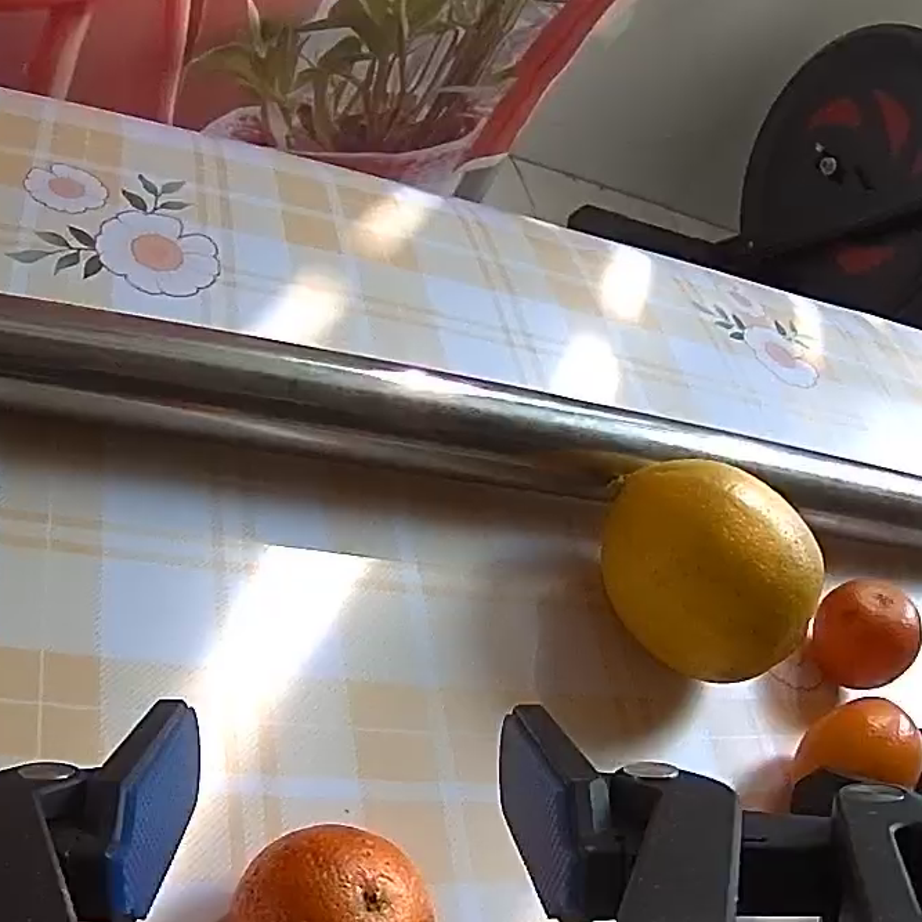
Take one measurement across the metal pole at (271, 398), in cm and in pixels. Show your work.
Real size ≈ 2.5 cm
Endpoints: (264, 446), (280, 343)
Apparent size = sqrt((280 - 264)^2 + (446 - 343)^2) = 104 px
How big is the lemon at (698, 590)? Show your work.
Real size ≈ 5.3 cm
Endpoints: (667, 665), (748, 474)
Apparent size = sqrt((748 - 667)^2 + (665 - 474)^2) = 207 px
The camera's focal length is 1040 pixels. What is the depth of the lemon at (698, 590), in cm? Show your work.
Distance = focal length * real size / apparent size = 1040 * 5.3 / 207 = 26.6 cm
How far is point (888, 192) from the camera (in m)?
1.127
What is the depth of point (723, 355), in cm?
39.8
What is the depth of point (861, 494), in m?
0.323
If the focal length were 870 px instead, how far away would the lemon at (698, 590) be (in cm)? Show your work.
Distance = focal length * real size / apparent size = 870 * 5.3 / 207 = 22.3 cm
